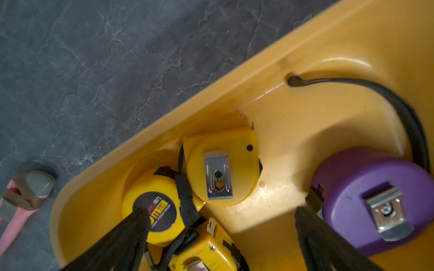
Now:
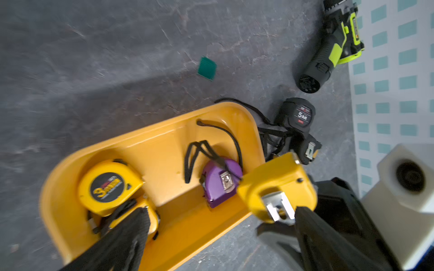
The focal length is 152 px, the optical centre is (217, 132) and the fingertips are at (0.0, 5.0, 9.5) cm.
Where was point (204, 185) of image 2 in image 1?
[320, 215]
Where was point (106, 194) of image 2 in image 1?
[155, 222]
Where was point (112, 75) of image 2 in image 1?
[131, 36]
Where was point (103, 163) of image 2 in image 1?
[142, 177]
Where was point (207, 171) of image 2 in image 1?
[326, 188]
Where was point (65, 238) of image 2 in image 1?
out of view
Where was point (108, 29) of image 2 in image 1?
out of view
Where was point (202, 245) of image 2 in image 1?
out of view
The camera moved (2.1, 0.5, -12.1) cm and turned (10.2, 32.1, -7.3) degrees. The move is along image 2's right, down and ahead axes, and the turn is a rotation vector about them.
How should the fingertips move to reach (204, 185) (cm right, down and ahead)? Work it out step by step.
Match in image 1: (320, 215)
Lens distortion: small
Without the rotation = (320, 215) rotated by (-10.2, -32.1, 7.3) degrees = (216, 243)
Disparity in y = 243 - 185 = 58 px
Pixels from centre = 243 - 132 = 111 px
Depth = (focal length × move down - pixels from centre × move ahead) / disparity = (152 × 0.5 - 111 × (-12.1)) / 58 = (76 - (-1343.1)) / 58 = 1419.1 / 58 = 24.5 cm
Right of the camera ≈ -2.2 cm
Down from the camera ≈ 8.0 cm
Offset = (right, down, depth) - fingertips = (-2.2, 8.0, 24.5) - (0.0, 5.0, 9.5) = (-2.2, 3.0, 15.0) cm
Is that point where the fingertips would close? no
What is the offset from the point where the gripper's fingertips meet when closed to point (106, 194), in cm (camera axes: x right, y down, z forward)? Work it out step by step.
Match in image 1: (155, 222)
Lens distortion: small
Without the rotation = (155, 222) rotated by (-10.2, -32.1, 7.3) degrees = (-62, 326)
Disparity in x = -62 - 106 = -168 px
Pixels from centre = -62 - 217 = -279 px
Depth = (focal length × move right - pixels from centre × move ahead) / disparity = (152 × 2.1 - (-279) × (-12.1)) / (-168) = (319.2 - 3375.9) / (-168) = -3056.7 / (-168) = 18.2 cm
Right of the camera ≈ -13.3 cm
Down from the camera ≈ 7.0 cm
Offset = (right, down, depth) - fingertips = (-13.3, 7.0, 18.2) - (0.0, 5.0, 9.5) = (-13.3, 2.0, 8.7) cm
Is that point where the fingertips would close? no
